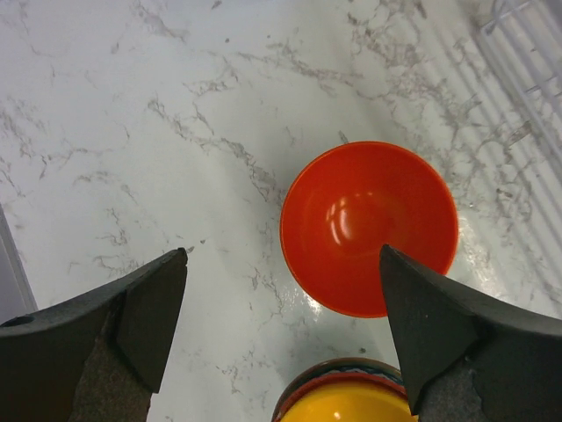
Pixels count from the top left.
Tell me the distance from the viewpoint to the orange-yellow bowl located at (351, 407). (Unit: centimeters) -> 22.2 cm
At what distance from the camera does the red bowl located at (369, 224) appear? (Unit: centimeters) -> 25.2 cm
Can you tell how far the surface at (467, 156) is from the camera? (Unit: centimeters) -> 28.6 cm
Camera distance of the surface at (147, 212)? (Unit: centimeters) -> 32.8 cm
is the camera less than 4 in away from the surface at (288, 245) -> Nope
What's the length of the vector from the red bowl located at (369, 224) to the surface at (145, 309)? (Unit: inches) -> 7.1 in
